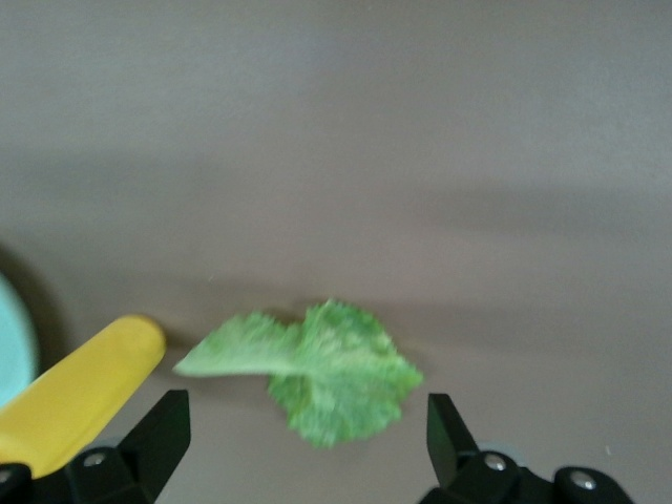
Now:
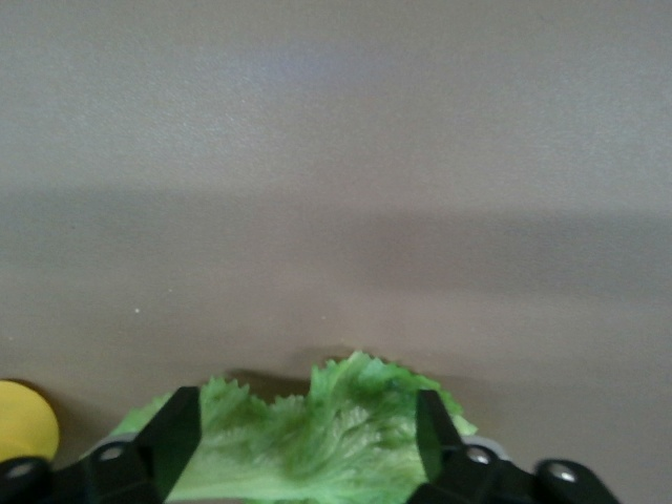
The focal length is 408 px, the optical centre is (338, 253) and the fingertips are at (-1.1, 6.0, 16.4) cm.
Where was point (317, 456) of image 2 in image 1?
[307, 353]
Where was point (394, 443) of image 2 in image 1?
[348, 348]
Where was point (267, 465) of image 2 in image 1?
[282, 358]
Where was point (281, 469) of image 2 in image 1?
[289, 360]
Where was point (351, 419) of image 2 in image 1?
[326, 335]
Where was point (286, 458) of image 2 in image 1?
[291, 354]
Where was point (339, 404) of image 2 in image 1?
[320, 327]
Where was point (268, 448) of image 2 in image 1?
[282, 350]
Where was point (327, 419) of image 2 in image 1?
[313, 335]
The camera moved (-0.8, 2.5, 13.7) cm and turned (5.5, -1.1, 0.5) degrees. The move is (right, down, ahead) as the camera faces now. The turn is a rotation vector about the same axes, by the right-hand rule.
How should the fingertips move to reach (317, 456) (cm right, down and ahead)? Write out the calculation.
Same point in image 1: (307, 353)
Lens distortion: small
With the camera's turn undone = (307, 353) rotated by (-5.5, 1.1, -0.5) degrees = (315, 396)
Disparity in y = 396 − 456 = -60 px
Pixels from centre = 396 − 253 = 143 px
Depth = (focal length × move down − pixels from centre × move ahead) / disparity = (408 × 2.5 − 143 × 13.7) / (-60) = (1020 − 1959.1) / (-60) = -939.1 / (-60) = 15.7 cm
Right of the camera = (x − centre x) × depth / focal length = (317 − 338) × 15.7 / 408 = -0.8 cm
Down from the camera = (y − centre y) × depth / focal length = (456 − 253) × 15.7 / 408 = 7.8 cm
From the fingertips = (right, down, depth) − fingertips = (-0.8, 7.8, 15.7) − (-1.1, 6.0, 16.4) = (0.3, 1.8, -0.7) cm
Between the fingers? no
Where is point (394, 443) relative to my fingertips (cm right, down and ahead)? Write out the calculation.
Same point in image 1: (348, 348)
Lens distortion: small
With the camera's turn undone = (348, 348) rotated by (-5.5, 1.1, -0.5) degrees = (357, 390)
Disparity in y = 390 − 443 = -53 px
Pixels from centre = 390 − 253 = 137 px
Depth = (focal length × move down − pixels from centre × move ahead) / disparity = (408 × 2.5 − 137 × 13.7) / (-53) = (1020 − 1876.9) / (-53) = -856.9 / (-53) = 16.2 cm
Right of the camera = (x − centre x) × depth / focal length = (394 − 338) × 16.2 / 408 = 2.2 cm
Down from the camera = (y − centre y) × depth / focal length = (443 − 253) × 16.2 / 408 = 7.5 cm
From the fingertips = (right, down, depth) − fingertips = (2.2, 7.5, 16.2) − (-1.1, 6.0, 16.4) = (3.3, 1.5, -0.2) cm
Between the fingers? maybe
